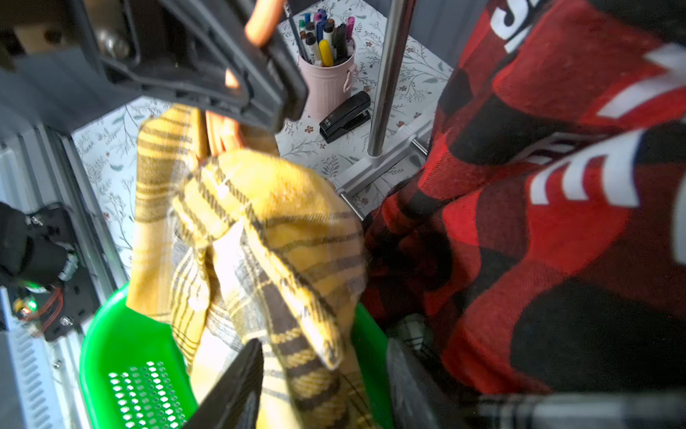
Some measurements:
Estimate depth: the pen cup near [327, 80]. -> 15.6 in
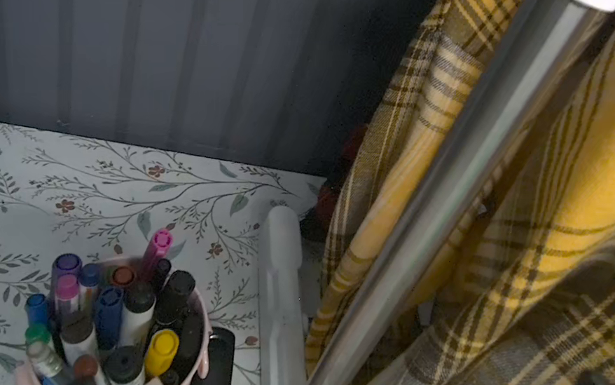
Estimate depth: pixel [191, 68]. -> 18.7 in
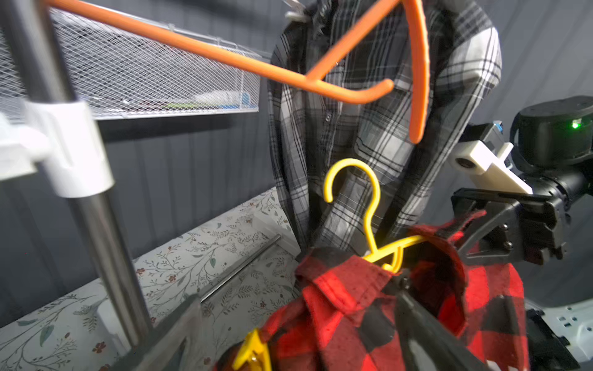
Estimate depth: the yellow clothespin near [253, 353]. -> 6.2 in
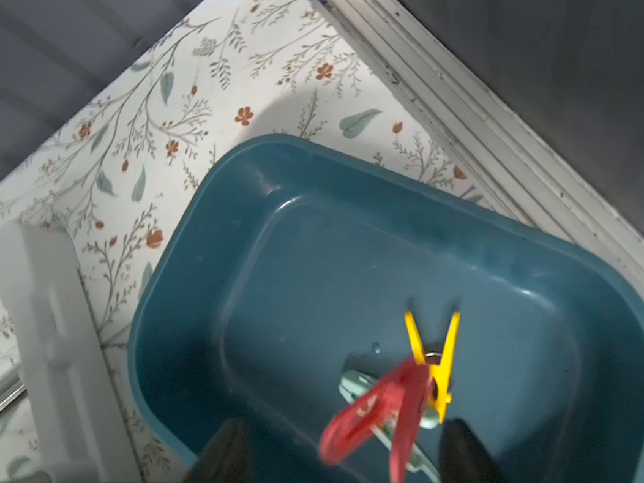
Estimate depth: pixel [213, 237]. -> 10.6 in
